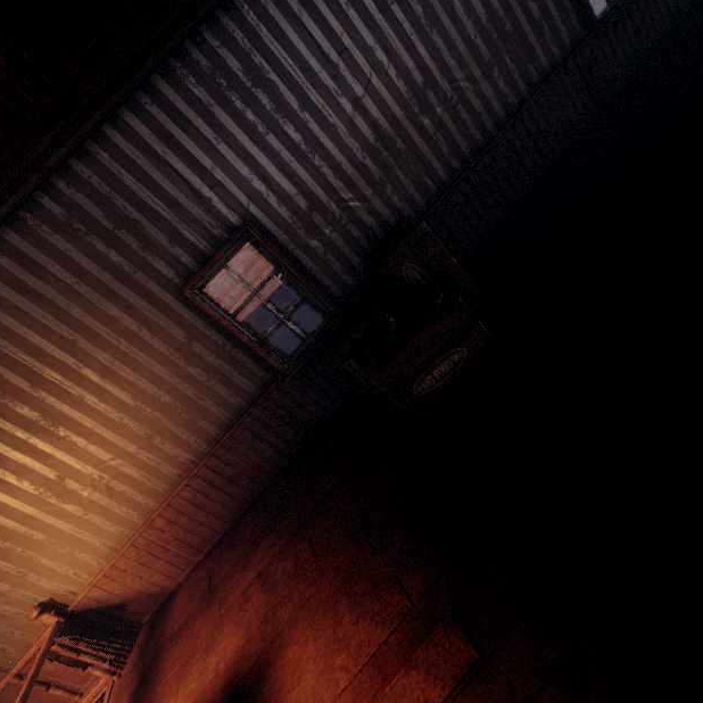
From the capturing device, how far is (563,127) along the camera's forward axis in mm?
4897

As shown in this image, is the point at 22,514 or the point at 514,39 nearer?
the point at 22,514

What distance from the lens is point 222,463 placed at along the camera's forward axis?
4.43 metres

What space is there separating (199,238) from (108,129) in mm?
1205

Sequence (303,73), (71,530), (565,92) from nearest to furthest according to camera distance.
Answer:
(303,73) → (71,530) → (565,92)

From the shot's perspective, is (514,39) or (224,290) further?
(224,290)

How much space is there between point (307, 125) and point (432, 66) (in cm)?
169

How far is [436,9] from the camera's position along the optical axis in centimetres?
409

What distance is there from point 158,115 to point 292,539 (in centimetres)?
432

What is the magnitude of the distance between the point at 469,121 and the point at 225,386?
14.5ft

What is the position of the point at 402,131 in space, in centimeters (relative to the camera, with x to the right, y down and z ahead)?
(59, -260, 427)

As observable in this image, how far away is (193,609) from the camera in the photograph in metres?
3.99

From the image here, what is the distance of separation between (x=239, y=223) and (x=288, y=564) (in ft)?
11.4

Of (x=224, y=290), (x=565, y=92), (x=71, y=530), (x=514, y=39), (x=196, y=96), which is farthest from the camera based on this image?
(x=224, y=290)

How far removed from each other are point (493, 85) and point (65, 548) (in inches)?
293

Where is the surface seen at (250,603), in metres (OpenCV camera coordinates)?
(-0.93, 2.32, 3.38)

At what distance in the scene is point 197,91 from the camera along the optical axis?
356 centimetres

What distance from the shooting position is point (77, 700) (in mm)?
4428

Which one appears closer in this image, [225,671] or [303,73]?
[225,671]

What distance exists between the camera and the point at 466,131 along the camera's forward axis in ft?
14.8

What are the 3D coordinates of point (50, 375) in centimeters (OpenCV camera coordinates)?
(-306, 25, 370)

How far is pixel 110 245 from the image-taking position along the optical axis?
3.62m

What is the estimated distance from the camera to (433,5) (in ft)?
13.4
